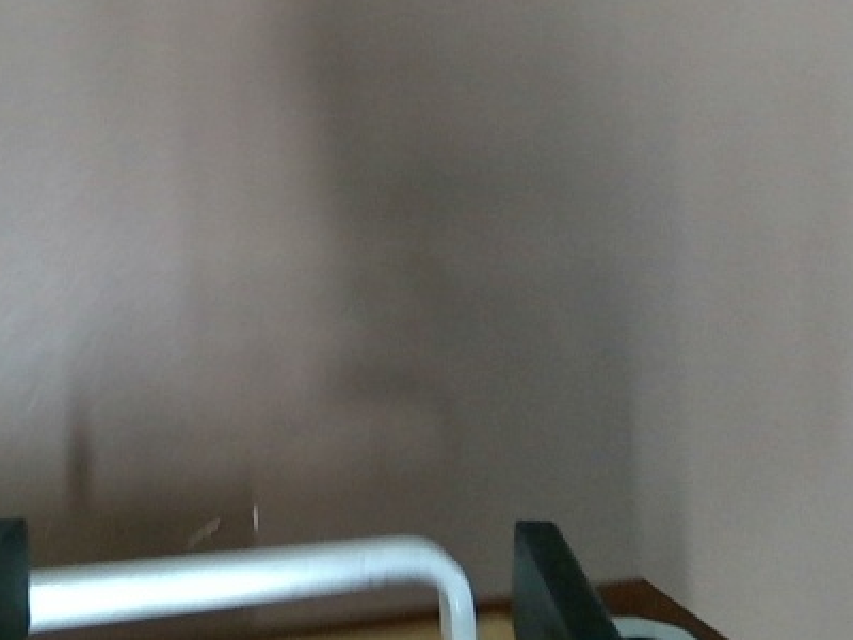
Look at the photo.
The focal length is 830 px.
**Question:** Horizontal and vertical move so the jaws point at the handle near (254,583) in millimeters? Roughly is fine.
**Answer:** Left by 9 mm / down by 43 mm

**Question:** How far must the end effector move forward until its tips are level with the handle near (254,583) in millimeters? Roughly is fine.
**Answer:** 64 mm

